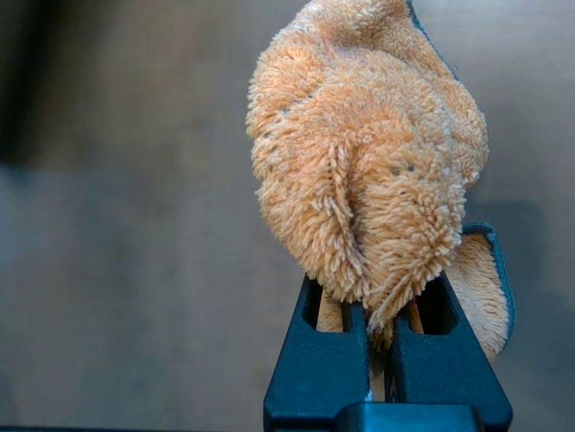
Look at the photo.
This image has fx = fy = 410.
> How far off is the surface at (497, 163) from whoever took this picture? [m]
0.209
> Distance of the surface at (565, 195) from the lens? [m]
0.189
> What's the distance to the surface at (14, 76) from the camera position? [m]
0.456
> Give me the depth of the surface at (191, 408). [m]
0.424
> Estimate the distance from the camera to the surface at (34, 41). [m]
0.442
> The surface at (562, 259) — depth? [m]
0.193
